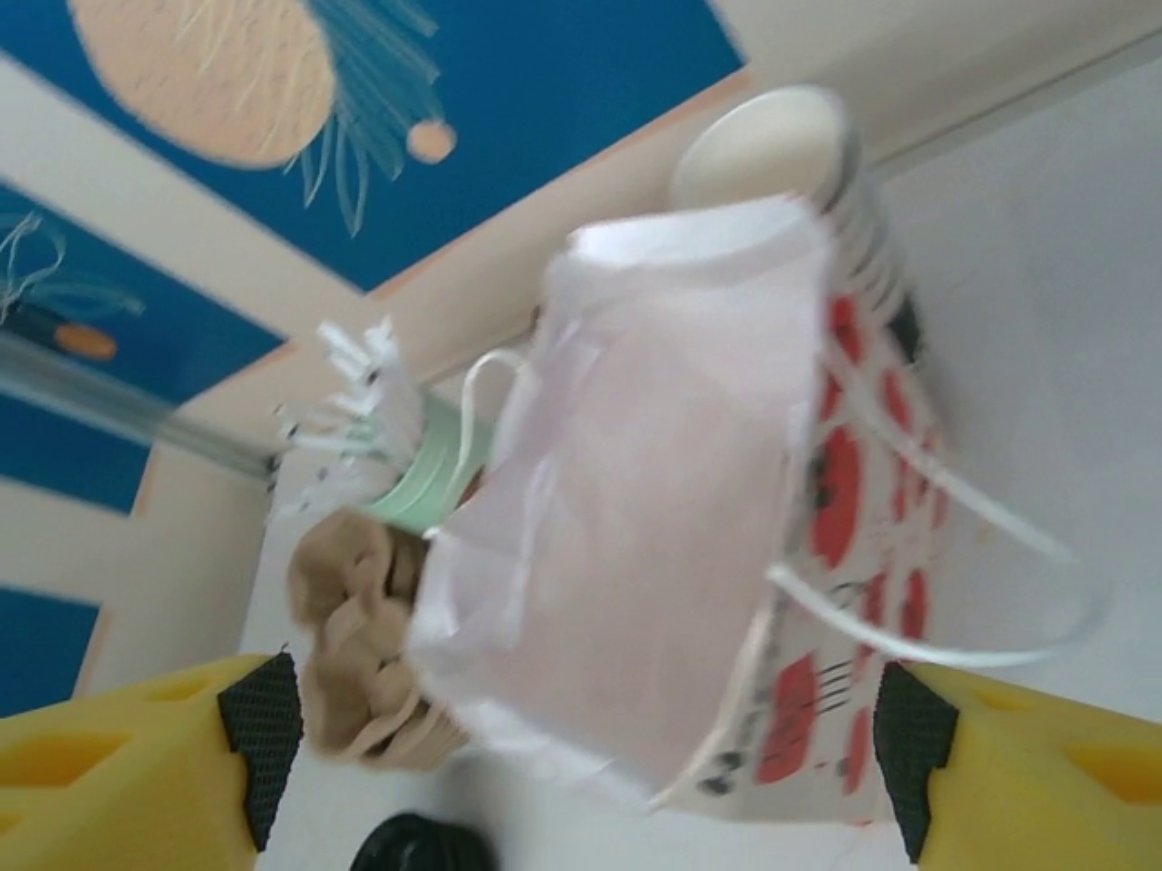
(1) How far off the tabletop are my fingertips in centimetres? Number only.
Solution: 37
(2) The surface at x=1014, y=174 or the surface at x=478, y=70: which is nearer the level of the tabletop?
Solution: surface at x=1014, y=174
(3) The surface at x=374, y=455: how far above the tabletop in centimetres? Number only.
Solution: 19
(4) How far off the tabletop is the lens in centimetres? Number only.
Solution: 45
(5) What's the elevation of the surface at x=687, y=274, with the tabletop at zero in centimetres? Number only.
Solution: 25
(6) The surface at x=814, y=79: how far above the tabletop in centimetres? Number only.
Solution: 9
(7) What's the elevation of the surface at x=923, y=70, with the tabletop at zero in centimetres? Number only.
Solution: 5
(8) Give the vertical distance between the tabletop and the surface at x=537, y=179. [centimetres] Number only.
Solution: 14
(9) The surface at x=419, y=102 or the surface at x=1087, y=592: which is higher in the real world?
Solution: surface at x=419, y=102
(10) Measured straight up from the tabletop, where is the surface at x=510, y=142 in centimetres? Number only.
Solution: 18
